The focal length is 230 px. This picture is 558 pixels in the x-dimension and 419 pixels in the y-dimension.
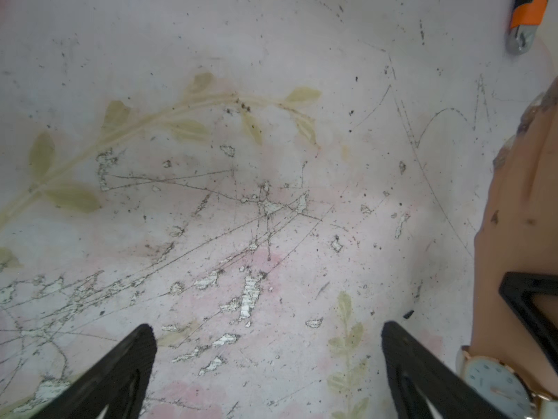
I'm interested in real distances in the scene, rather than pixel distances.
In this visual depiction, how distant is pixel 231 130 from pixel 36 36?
117mm

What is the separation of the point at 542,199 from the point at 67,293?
0.950 feet

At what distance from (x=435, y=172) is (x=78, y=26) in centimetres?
28.9

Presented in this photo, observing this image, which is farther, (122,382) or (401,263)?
(401,263)

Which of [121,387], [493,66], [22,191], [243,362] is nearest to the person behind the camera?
[121,387]

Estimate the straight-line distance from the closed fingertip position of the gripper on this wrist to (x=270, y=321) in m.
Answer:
0.10

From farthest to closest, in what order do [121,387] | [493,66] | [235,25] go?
1. [493,66]
2. [235,25]
3. [121,387]

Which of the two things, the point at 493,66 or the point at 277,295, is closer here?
the point at 277,295

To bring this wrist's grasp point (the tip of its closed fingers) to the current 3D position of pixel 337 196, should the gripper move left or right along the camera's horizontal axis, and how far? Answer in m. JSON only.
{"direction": "right", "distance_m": 0.052}

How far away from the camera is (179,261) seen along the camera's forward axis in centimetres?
15.9

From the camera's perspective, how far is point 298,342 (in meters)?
0.20

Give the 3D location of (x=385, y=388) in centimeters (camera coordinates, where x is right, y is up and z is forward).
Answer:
(10.0, -15.7, 22.9)

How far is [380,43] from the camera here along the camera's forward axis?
7.70 inches

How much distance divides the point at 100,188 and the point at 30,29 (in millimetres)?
89

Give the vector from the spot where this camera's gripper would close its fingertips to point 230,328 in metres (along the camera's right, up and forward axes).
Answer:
(-0.032, -0.034, 0.079)

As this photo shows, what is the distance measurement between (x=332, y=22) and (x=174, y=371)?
269 mm

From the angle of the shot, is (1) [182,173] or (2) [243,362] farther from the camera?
(2) [243,362]

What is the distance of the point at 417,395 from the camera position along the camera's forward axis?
0.08 metres

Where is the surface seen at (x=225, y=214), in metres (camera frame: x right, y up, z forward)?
(-0.039, -0.003, 0.166)

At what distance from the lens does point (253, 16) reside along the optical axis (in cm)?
16.1

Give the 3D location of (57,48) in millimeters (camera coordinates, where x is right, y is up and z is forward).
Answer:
(-128, 87, 127)

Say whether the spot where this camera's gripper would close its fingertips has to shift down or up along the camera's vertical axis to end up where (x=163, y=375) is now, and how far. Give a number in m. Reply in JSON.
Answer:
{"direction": "down", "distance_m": 0.060}

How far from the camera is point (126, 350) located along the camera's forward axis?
77mm

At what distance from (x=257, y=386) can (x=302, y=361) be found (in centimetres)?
4.0

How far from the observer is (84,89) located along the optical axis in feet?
0.44

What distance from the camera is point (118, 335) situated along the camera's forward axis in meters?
0.15

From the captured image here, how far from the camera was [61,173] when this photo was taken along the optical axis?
13.3 centimetres
